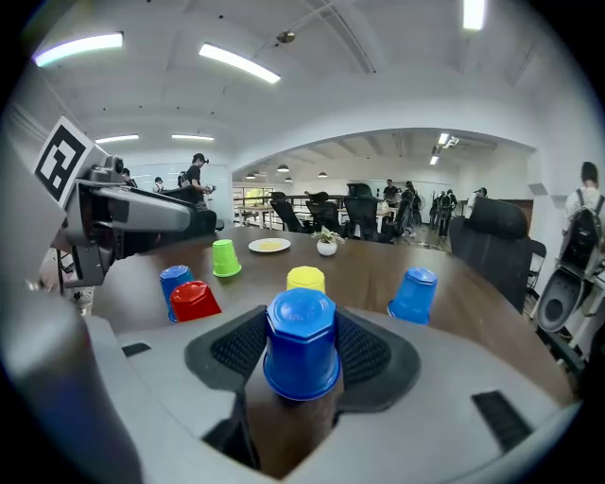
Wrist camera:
> Give me the range from the camera to the point at (389, 233).
a. 0.83 metres b. 1.76 metres
b. 1.76 metres
> Could you tell me how far apart the point at (271, 297) and the point at (267, 148) really are?
a. 4.29 metres b. 12.62 metres c. 7.36 metres d. 2.51 metres
a. 4.29 metres
> Determine whether the point at (271, 297) is positioned farther from the camera than the point at (274, 129).
a. Yes b. No
b. No
> Tell me how much more distant the point at (263, 123) is than the point at (363, 306).
a. 5.16 metres b. 3.18 metres
b. 3.18 metres
> What's nearer the camera in this picture, the point at (289, 367) or the point at (267, 148)?
a. the point at (267, 148) b. the point at (289, 367)
b. the point at (289, 367)
> What distance is there between the point at (389, 233) and the point at (263, 123)?
a. 6.72 metres b. 10.35 metres c. 15.94 metres d. 4.36 metres
d. 4.36 metres
